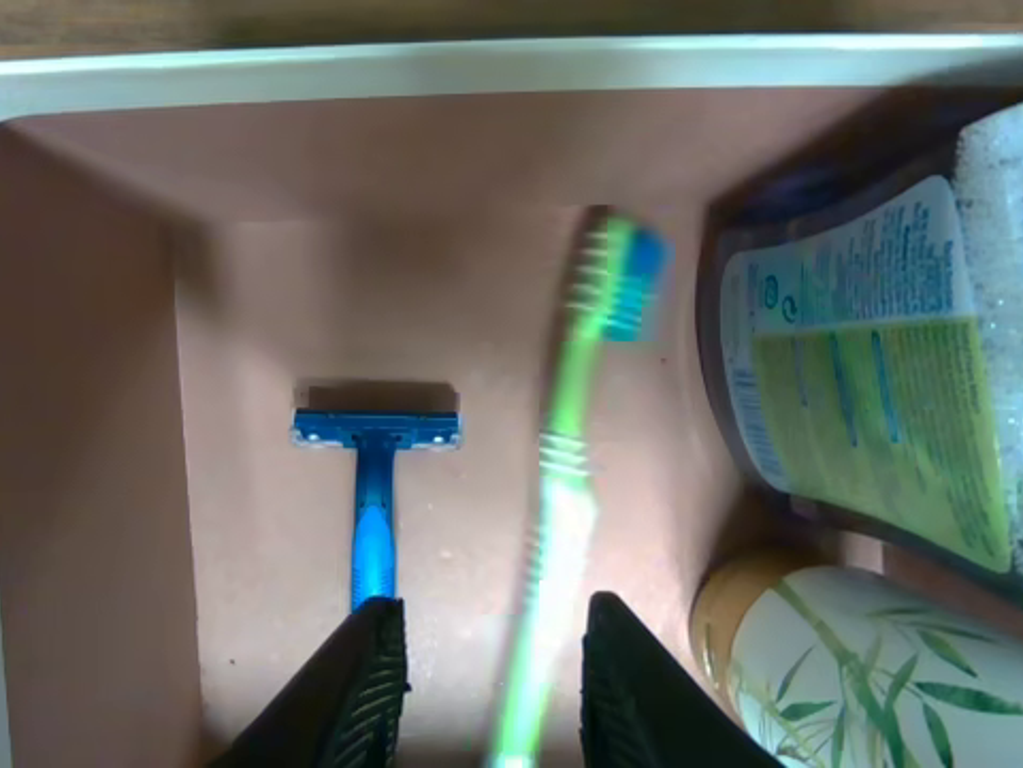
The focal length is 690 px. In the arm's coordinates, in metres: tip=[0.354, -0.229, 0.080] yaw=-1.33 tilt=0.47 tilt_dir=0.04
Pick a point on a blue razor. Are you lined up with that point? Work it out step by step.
Blue razor: pixel (378, 434)
Going straight down, the gripper lands at: (438, 514)
Gap right in the picture: about -0.015 m
Gap up in the picture: about 0.021 m
Picture right, in the arm's axes = (cos(yaw), sin(yaw)) = (cos(-1.33), sin(-1.33)) = (0.238, -0.971)
Picture up, in the arm's axes = (-sin(yaw), cos(yaw)) = (0.971, 0.238)
Move = gap right * picture right + gap up * picture up = -0.015 * (0.238, -0.971) + 0.021 * (0.971, 0.238) = (0.017, 0.020) m
New position = tip + move = (0.354, -0.229) + (0.017, 0.020) = (0.371, -0.209) m
Length of the move = sqrt(0.017^2 + 0.020^2) = 0.026 m
Lined up (within 0.02 m)? 0.026 >= 0.02, so no
